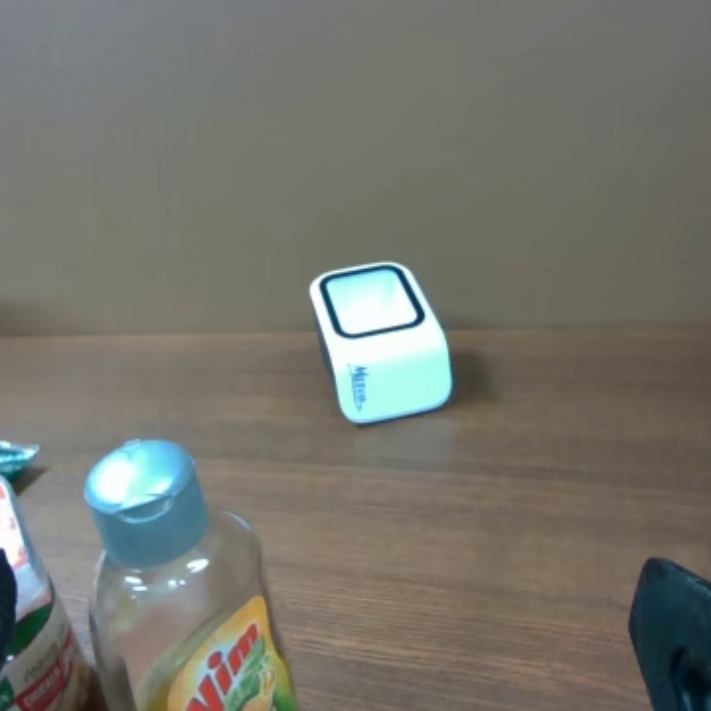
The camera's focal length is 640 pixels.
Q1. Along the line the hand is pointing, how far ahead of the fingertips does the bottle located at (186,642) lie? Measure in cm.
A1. 6.2 centimeters

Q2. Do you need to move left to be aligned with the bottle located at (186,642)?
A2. Yes

